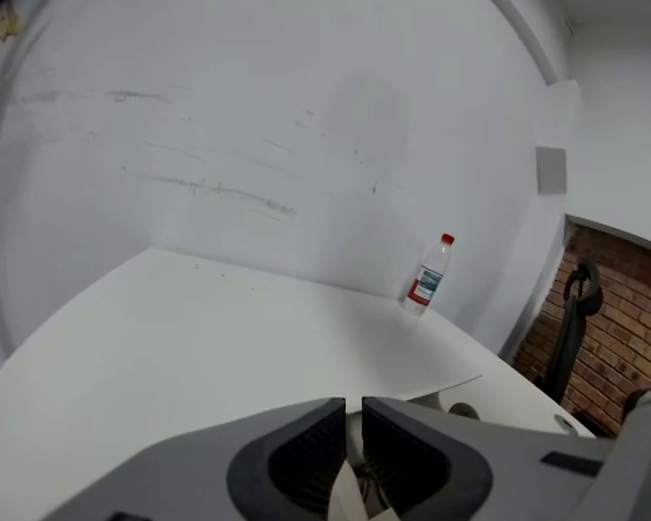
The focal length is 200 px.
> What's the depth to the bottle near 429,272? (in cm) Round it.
about 47 cm
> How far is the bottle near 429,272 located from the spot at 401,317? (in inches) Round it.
about 5 in
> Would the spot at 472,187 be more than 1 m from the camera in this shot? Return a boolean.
false
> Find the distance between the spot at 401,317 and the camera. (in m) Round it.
about 0.46 m
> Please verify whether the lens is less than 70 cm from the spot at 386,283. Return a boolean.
true
